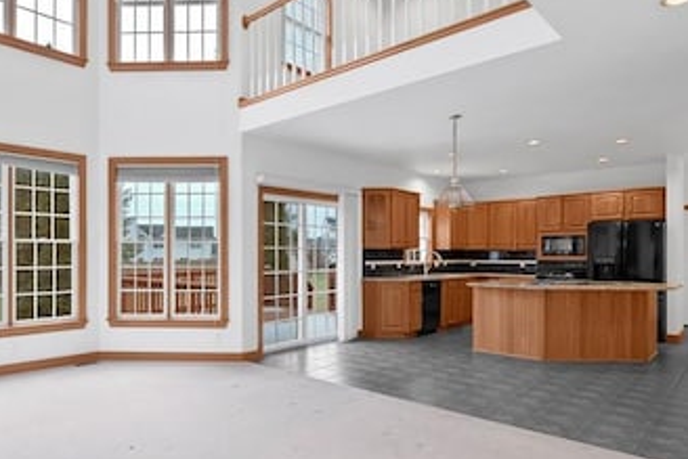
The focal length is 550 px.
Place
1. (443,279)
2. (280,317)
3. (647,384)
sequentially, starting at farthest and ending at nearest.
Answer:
(443,279) > (280,317) > (647,384)

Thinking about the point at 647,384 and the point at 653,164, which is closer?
the point at 647,384

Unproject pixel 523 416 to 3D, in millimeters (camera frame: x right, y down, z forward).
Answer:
(1260, 1386, 4468)

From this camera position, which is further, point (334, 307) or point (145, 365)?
point (334, 307)

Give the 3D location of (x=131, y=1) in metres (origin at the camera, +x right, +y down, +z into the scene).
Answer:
(-2.40, -2.57, 5.86)

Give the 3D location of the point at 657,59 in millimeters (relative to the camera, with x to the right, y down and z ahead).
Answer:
(2099, -1184, 4409)

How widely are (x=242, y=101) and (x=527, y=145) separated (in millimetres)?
3736

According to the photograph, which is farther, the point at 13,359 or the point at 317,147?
the point at 317,147

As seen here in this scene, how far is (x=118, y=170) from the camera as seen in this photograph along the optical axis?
5647mm

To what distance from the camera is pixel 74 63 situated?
538 centimetres

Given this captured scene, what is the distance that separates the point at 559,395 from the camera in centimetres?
517

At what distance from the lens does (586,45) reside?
13.0ft

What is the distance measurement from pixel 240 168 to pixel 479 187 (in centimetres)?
648

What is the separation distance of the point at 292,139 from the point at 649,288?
418cm

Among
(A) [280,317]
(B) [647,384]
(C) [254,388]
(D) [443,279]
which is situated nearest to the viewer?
(C) [254,388]

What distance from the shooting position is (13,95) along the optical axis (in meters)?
4.85

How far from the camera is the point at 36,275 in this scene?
508 cm

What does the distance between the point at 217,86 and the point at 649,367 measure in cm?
544

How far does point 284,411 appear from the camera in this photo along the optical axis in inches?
165

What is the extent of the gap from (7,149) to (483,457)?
4.70 metres

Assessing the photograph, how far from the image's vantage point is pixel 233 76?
19.6 feet

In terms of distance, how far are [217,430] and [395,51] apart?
3166mm

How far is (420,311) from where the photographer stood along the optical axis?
850 cm
